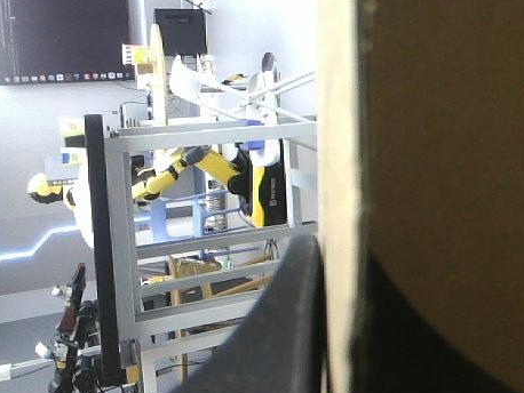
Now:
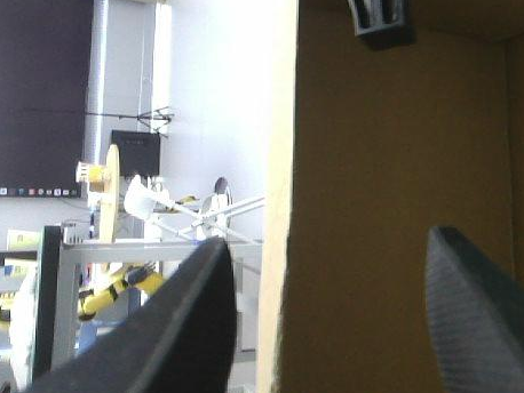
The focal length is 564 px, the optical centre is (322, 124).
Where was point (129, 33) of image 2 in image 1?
out of view
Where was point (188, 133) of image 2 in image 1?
[231, 7]
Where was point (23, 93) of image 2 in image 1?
out of view
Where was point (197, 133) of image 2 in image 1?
[239, 7]
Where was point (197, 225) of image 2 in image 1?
[245, 105]
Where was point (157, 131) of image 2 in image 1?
[200, 8]
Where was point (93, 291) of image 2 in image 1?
[155, 172]
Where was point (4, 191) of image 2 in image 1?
[60, 77]
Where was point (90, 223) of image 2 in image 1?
[148, 104]
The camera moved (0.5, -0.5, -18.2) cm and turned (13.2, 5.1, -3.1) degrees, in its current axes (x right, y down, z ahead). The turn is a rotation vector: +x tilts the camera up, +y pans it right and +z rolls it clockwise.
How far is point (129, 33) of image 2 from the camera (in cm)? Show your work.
Match in image 1: out of view, so can't triangulate
Depth ≈ 526.5 cm
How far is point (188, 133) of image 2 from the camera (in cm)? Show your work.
Match in image 1: (231, 7)
Lens distortion: small
With the camera's turn undone = (231, 7) rotated by (-13.2, -5.1, 3.1) degrees = (184, 132)
Disparity in x = 184 − 188 = -4 px, too small to triangulate
Depth ≈ 437.1 cm
